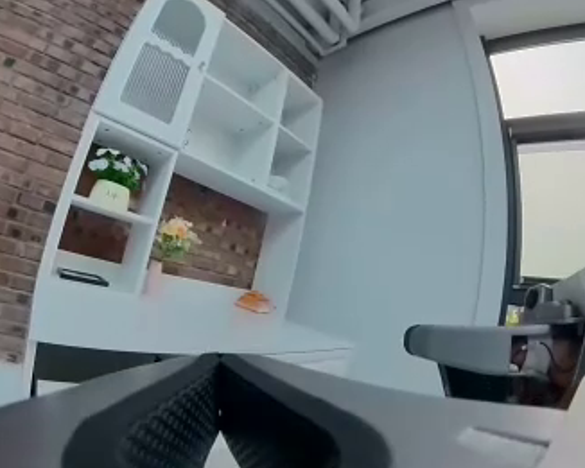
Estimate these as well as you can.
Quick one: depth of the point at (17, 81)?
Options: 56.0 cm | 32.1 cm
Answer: 56.0 cm
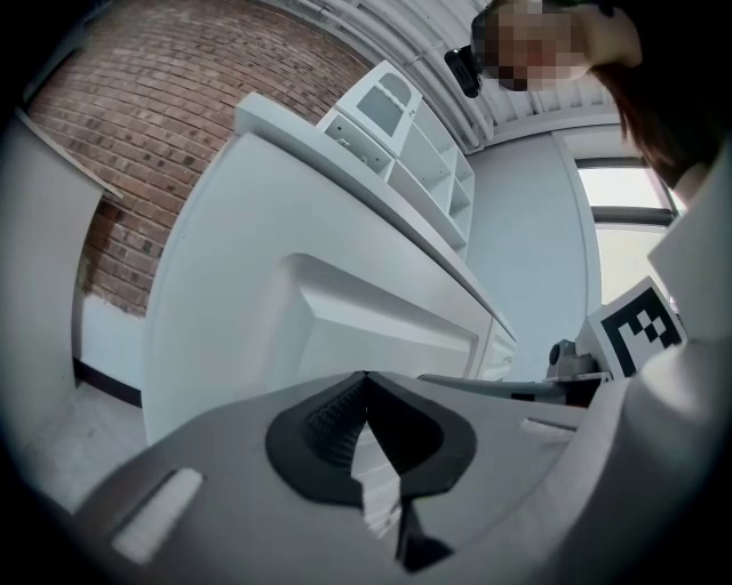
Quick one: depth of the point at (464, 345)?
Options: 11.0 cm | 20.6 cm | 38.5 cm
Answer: 20.6 cm
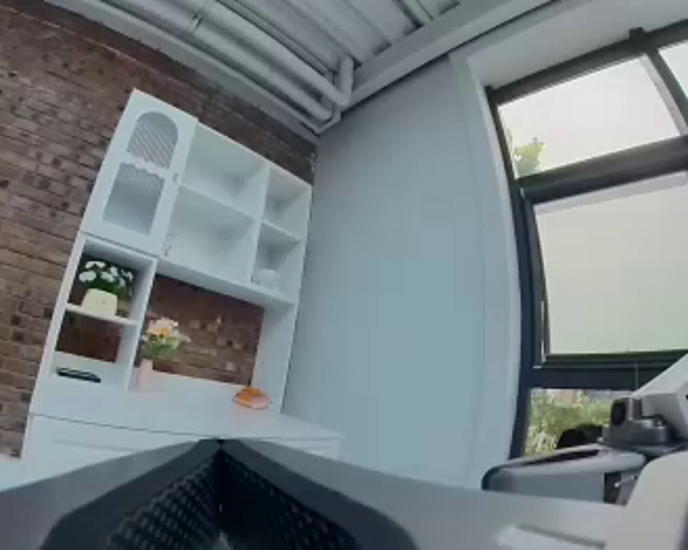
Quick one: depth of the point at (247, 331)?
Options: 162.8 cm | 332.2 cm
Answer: 162.8 cm
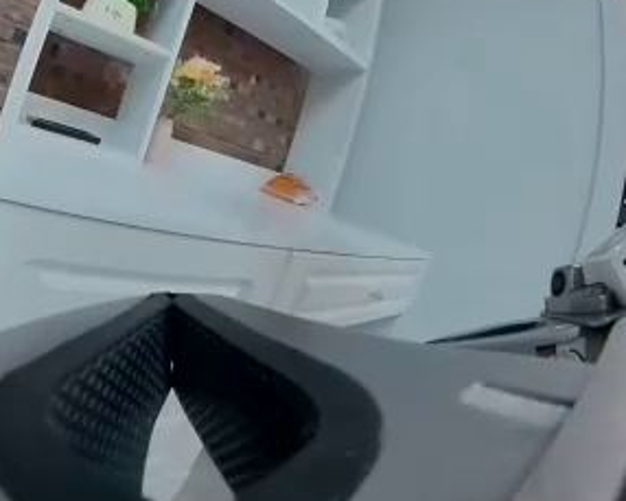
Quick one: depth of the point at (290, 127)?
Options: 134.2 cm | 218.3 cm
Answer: 134.2 cm
